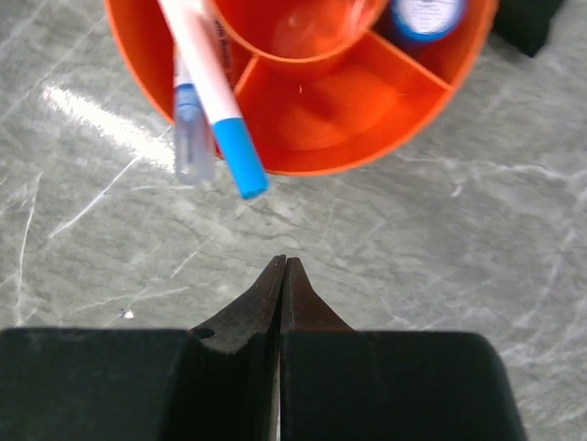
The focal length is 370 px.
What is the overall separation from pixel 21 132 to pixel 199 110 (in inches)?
7.17

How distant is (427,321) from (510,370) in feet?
0.280

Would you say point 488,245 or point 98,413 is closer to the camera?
point 98,413

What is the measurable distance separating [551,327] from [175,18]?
1.074ft

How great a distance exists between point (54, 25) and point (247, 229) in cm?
17.9

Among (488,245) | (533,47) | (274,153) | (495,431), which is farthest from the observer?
(488,245)

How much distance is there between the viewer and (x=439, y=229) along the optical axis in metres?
0.264

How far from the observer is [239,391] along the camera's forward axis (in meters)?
0.053

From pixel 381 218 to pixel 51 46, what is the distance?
245mm

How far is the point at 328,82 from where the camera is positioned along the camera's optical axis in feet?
0.701

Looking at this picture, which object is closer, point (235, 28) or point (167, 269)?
point (235, 28)

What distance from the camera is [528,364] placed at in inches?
11.59

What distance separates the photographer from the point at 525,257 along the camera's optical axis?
0.878 feet

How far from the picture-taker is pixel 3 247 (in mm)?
280

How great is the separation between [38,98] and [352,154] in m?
0.216

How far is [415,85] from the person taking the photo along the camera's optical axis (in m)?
0.164

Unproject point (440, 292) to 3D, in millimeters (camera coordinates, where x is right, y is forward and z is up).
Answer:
(111, 278, -54)

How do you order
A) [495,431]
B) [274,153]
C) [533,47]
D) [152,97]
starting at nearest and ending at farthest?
[495,431]
[152,97]
[274,153]
[533,47]

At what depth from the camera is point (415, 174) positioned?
0.252m

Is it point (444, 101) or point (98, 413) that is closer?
point (98, 413)

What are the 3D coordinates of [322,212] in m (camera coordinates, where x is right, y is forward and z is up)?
(0.020, 0.263, 0.005)

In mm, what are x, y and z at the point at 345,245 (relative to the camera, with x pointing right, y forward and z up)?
(38, 270, -18)

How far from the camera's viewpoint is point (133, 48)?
0.492ft
